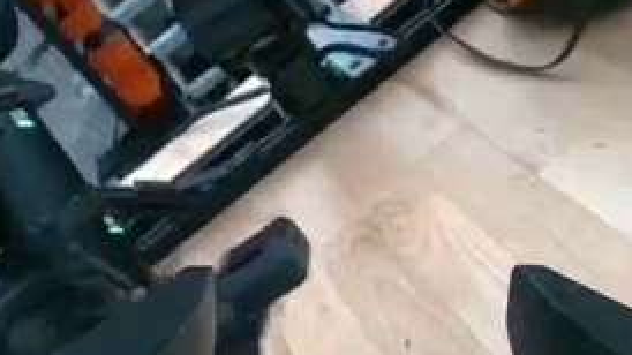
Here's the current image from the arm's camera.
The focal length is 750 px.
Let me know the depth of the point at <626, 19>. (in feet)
The depth is 1.7 feet.
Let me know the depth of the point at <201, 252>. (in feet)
The depth is 2.0 feet.
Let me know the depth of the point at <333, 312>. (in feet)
The depth is 1.6 feet.
